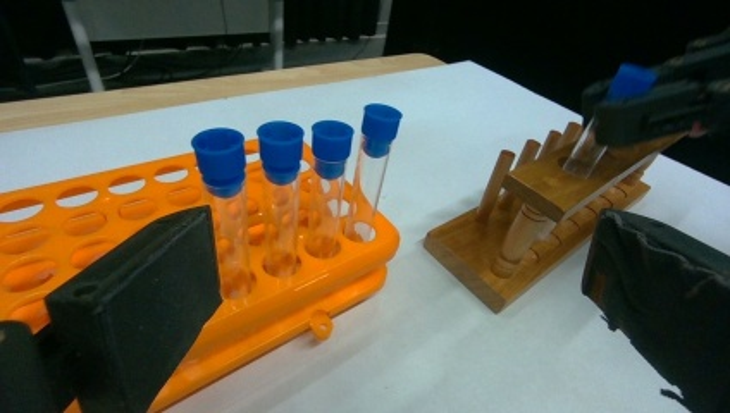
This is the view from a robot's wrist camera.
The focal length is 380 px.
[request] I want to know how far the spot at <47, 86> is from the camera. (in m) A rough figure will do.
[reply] 1.54 meters
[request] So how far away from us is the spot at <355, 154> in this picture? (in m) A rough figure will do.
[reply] 0.34 meters
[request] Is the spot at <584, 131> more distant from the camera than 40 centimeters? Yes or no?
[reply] No
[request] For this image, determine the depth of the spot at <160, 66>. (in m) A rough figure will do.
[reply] 1.81 meters
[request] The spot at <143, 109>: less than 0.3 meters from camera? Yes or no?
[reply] No
